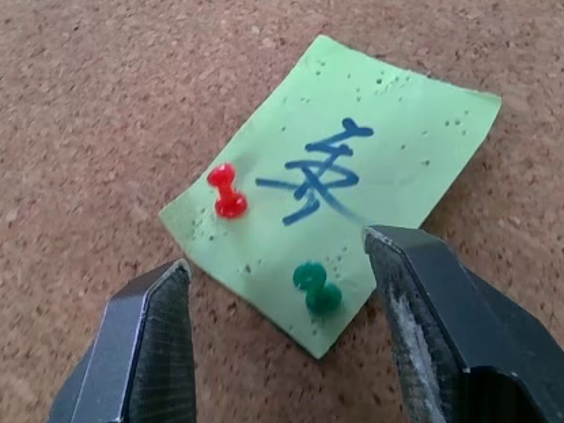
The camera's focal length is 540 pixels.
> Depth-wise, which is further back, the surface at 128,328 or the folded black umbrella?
The camera can't see the folded black umbrella from here.
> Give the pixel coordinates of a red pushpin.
227,192
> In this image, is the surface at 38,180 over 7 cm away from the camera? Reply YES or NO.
YES
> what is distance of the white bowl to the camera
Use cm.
I can't answer that: there isn't a white bowl in the photo.
